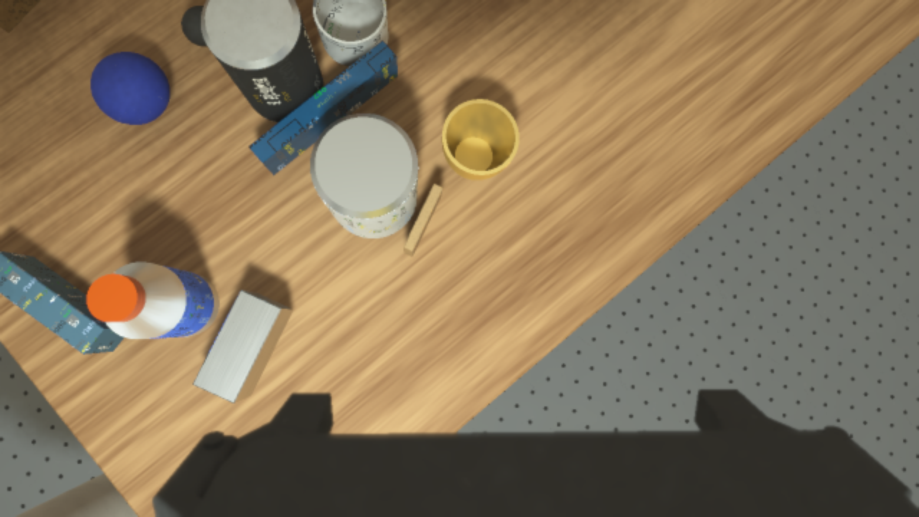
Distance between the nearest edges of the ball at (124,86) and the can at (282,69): 5 centimeters
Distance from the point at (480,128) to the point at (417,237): 12 centimeters
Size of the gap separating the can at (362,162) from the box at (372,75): 3 centimeters
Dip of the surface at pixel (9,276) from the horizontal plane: 0 deg
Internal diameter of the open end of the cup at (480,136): 5 centimeters
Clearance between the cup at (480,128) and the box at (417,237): 2 centimeters
